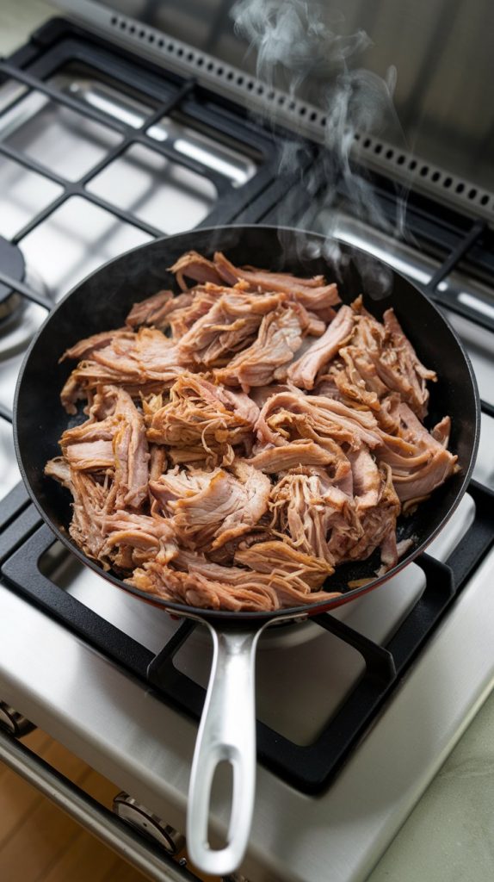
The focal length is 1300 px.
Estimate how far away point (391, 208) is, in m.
0.980
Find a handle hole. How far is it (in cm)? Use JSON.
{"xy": [220, 803], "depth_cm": 70.8}
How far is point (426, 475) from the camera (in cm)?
77.1
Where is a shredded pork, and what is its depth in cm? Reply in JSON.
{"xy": [246, 438], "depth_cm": 78.8}
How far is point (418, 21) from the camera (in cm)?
89.6
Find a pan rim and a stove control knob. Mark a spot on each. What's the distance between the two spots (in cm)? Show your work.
Pan rim: at (221, 612), depth ≈ 67.1 cm
Stove control knob: at (148, 822), depth ≈ 74.4 cm
Offset in the image plane ≈ 13.7 cm
Depth offset = 74.4 - 67.1 = 7.3 cm
Distance = √(offset in the image plane² + depth offset²) = √(13.7² + 7.3²) = 15.5 cm
